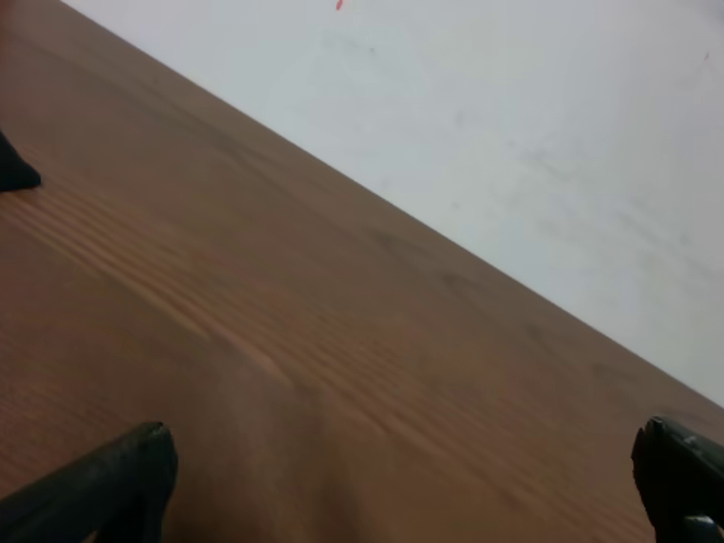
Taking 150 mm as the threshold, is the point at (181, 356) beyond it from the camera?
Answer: yes
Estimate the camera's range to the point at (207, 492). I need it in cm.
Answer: roughly 24.5 cm
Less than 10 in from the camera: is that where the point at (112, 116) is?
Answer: no
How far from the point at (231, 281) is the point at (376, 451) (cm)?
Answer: roughly 16.2 cm
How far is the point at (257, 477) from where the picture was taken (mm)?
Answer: roughly 262 mm
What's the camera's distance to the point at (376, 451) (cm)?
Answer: roughly 31.0 cm
